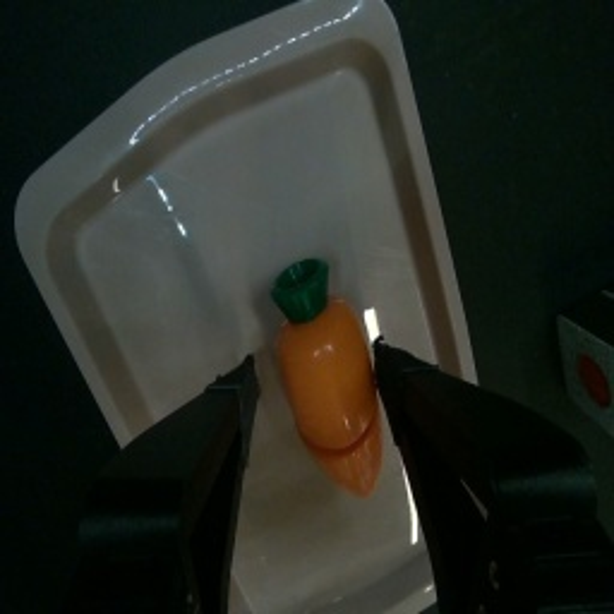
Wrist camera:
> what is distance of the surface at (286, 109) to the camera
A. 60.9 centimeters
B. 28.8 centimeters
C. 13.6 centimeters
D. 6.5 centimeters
C
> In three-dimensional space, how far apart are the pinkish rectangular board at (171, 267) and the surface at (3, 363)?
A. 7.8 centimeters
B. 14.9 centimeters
A
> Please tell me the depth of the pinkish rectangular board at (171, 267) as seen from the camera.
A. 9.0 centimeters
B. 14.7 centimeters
B
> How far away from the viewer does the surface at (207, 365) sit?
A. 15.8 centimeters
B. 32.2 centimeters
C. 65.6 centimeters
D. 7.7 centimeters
A
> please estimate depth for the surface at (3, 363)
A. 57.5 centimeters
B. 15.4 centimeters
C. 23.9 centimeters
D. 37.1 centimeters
B
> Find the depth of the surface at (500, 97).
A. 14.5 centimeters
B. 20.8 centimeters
A
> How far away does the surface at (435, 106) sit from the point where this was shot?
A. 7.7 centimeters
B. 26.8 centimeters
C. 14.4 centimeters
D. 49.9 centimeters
C
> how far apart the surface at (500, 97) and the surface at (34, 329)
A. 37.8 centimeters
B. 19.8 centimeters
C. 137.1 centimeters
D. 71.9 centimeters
B
